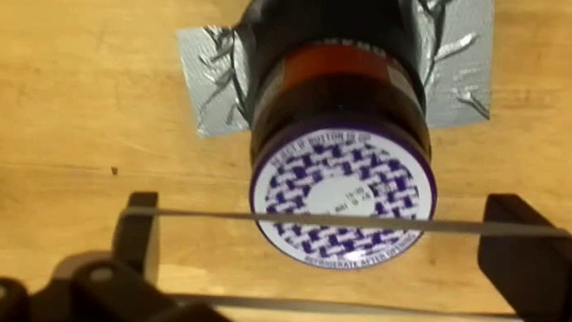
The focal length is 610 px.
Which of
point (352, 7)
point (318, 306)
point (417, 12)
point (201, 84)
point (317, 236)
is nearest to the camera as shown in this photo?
point (317, 236)

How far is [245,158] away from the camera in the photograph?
0.377m

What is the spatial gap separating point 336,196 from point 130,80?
0.593 ft

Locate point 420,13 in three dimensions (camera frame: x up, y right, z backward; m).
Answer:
(0.075, 0.068, -0.317)

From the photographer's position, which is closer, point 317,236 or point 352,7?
point 317,236

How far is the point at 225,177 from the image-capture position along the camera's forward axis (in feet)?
1.264

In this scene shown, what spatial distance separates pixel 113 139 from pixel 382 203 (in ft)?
0.694

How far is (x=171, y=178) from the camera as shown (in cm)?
38.7

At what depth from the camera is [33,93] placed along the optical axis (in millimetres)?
358

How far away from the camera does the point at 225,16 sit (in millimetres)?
326

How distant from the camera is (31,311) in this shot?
0.351ft

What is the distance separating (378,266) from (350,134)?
0.234 metres

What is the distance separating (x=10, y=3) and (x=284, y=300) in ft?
0.879

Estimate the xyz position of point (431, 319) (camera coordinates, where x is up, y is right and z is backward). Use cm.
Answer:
(-10.8, 9.8, -44.3)

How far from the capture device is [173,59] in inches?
13.44

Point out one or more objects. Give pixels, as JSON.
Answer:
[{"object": "rubber band", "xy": [206, 214]}]

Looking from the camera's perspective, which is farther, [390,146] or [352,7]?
[352,7]

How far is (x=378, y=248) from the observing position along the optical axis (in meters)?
0.233
